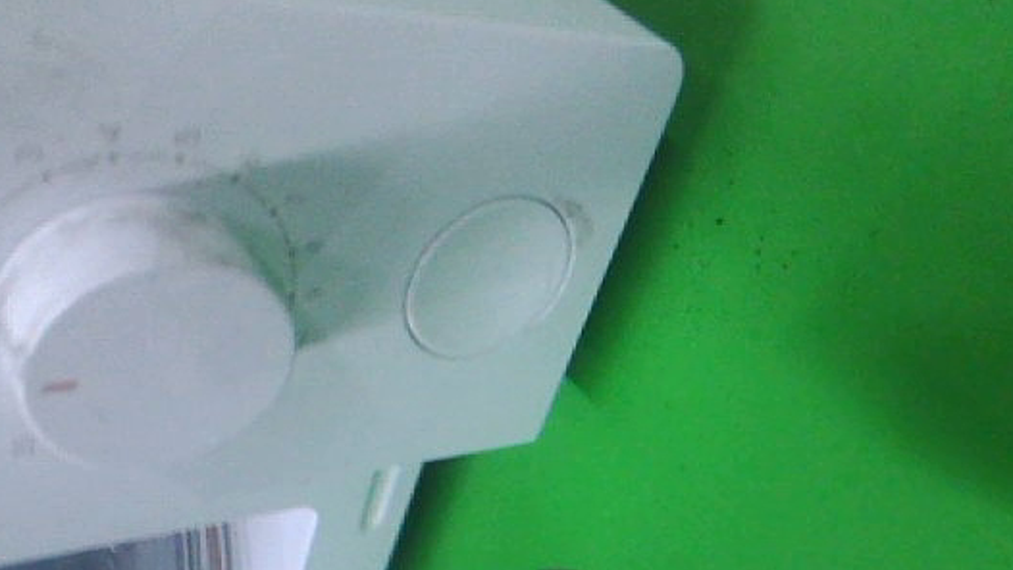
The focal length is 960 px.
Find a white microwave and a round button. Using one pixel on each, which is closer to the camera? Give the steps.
White microwave: pixel (249, 243), depth: about 13.5 cm
Round button: pixel (492, 272), depth: about 16.2 cm
Compare the depths: 13.5 < 16.2
Closer to the camera: white microwave
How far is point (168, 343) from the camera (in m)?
0.123
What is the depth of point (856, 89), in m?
0.158
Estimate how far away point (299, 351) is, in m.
0.153
